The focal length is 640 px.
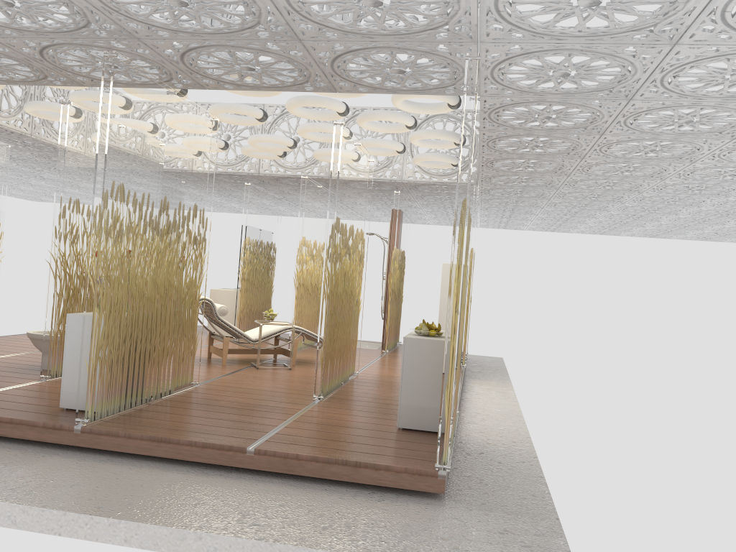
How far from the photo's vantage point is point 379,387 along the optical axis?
22.6ft

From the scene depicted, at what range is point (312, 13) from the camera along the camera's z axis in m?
3.99

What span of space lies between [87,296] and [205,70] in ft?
7.07

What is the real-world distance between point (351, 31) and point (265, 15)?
57 centimetres

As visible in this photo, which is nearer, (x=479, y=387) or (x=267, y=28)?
(x=267, y=28)

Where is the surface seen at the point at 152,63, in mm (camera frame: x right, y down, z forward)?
(-1769, -1745, 5237)

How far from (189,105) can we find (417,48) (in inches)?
86.9

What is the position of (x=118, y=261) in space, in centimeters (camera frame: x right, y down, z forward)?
(-182, -11, 465)

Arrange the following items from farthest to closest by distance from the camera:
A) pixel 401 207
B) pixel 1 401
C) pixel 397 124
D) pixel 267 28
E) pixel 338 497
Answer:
pixel 401 207 > pixel 397 124 > pixel 1 401 > pixel 267 28 > pixel 338 497

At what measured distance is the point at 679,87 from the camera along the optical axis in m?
4.85

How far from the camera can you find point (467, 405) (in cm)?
716

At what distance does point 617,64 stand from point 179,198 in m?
3.63

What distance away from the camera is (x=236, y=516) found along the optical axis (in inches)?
135

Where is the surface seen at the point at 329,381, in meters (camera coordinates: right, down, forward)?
(-0.37, 1.01, 6.14)

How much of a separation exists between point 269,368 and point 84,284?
2.35 m

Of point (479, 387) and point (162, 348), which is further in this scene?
point (479, 387)

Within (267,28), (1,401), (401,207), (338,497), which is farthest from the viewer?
(401,207)

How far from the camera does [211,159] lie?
6.09m

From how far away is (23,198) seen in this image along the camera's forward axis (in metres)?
18.8

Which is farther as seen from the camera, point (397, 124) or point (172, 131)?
point (397, 124)

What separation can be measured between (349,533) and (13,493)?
1875mm

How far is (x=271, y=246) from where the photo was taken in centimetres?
1187

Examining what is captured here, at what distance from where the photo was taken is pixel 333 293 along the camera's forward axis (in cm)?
602
